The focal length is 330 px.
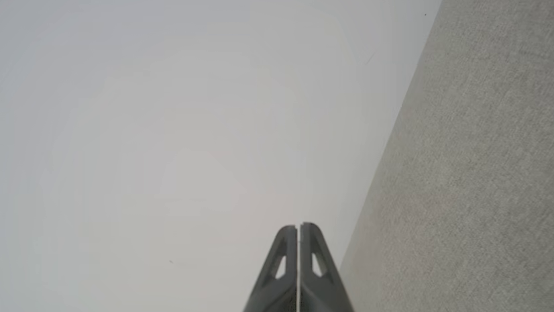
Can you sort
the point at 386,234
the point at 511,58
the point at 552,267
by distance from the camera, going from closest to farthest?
1. the point at 552,267
2. the point at 511,58
3. the point at 386,234

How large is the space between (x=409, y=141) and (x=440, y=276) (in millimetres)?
150

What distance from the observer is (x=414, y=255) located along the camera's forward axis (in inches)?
11.22

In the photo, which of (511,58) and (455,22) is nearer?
(511,58)

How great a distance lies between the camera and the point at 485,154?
21.6 centimetres

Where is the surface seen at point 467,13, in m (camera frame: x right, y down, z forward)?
(0.165, -0.124, 0.283)

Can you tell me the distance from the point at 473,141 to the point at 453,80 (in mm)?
74

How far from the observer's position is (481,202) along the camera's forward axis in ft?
0.689

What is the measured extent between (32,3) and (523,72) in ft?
1.814

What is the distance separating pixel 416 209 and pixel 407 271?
2.29 inches

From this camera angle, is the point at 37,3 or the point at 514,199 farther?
the point at 37,3

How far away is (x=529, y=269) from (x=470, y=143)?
99 millimetres

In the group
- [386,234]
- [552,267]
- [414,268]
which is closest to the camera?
[552,267]

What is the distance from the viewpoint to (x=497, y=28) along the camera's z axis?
0.231 m

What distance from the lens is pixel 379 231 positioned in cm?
38.0

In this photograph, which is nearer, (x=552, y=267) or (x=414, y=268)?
(x=552, y=267)

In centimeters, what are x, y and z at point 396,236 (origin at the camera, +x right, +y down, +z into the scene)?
(12.3, 8.3, 33.0)

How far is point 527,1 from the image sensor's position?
0.205 m

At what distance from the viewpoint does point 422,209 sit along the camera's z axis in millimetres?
286

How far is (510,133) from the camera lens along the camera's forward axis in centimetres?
19.7

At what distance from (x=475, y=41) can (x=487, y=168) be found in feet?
0.368

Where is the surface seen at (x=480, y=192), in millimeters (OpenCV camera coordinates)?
(137, 24, 213)

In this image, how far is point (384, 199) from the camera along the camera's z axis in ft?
1.255
